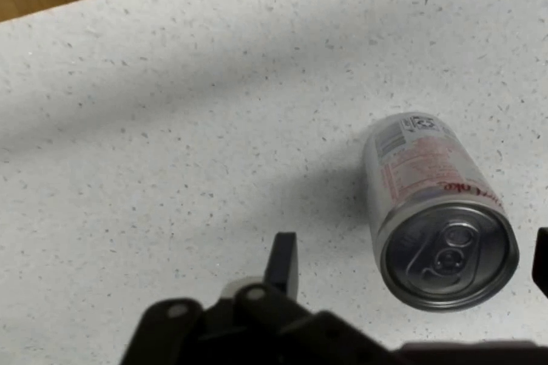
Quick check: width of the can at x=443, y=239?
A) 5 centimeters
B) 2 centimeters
A) 5 centimeters
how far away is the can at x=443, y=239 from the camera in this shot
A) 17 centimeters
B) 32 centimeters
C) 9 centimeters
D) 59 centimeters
A) 17 centimeters
